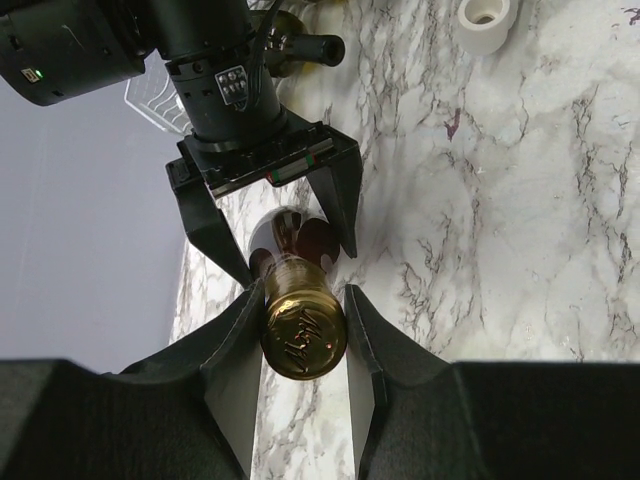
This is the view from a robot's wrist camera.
**Question:** Let me know how far beyond the spot at x=27, y=69 the spot at x=405, y=282 sits along the viewing direction. (Unit: cm)
**Answer:** 16.4 centimeters

**Question:** Check whether the distance from the camera to the spot at x=415, y=167 is below 25 centimeters. Yes or no?
**Answer:** No

**Question:** How far does the camera sit from the spot at x=38, y=193, in cm?
**Answer:** 57.8 centimeters

**Question:** How far does the camera sit from the spot at x=200, y=239, in cm?
**Answer:** 22.9 centimeters

**Question:** Need the farther of the spot at x=586, y=142 and the spot at x=389, y=47 from the camera.
**Answer:** The spot at x=389, y=47

